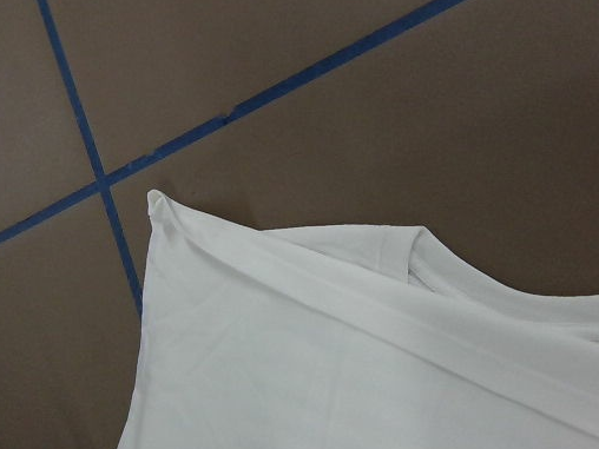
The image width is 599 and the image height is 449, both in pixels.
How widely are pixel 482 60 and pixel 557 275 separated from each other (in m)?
0.143

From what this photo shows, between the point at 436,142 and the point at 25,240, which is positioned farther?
the point at 25,240

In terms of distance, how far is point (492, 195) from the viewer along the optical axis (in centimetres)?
34.4

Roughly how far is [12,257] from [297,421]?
0.993 ft

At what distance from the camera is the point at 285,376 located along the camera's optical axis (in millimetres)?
392

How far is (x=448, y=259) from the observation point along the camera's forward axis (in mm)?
353

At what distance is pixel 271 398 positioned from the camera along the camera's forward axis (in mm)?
396

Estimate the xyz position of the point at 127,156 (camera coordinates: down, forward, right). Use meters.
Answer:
(-0.056, 0.449, -0.140)

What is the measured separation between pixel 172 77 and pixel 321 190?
155 millimetres

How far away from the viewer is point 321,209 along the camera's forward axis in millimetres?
387

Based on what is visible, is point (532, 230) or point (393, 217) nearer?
point (532, 230)

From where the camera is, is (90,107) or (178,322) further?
(90,107)

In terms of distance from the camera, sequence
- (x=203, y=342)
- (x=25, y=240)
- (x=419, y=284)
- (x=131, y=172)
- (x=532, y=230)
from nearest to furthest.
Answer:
1. (x=532, y=230)
2. (x=419, y=284)
3. (x=203, y=342)
4. (x=131, y=172)
5. (x=25, y=240)

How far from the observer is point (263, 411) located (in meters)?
0.398

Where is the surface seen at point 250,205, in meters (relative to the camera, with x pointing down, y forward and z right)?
(-0.014, 0.408, -0.037)

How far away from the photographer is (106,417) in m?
0.458

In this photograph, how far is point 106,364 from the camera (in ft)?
1.503

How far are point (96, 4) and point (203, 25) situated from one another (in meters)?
0.109

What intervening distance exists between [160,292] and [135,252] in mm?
43

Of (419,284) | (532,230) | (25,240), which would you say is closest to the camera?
(532,230)

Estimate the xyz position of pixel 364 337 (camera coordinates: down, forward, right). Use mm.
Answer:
(77, 371, 45)

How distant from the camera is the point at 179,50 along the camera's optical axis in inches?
16.94

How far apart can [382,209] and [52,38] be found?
0.331 metres
